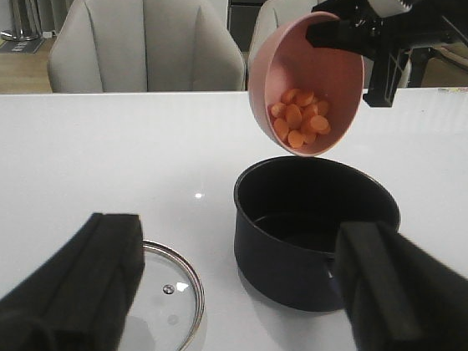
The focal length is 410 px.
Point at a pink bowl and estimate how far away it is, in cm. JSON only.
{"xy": [287, 63], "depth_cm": 41.8}
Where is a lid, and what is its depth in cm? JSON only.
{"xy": [165, 314], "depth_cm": 39.7}
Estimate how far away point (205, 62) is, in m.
1.099
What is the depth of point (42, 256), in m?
0.450
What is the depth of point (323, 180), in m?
0.497
